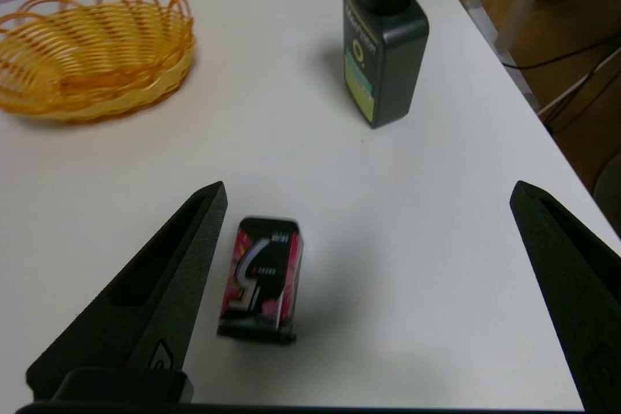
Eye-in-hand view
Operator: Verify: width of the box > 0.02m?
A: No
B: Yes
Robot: B
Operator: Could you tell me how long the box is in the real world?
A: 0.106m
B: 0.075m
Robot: B
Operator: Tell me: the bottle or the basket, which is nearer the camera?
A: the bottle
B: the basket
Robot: A
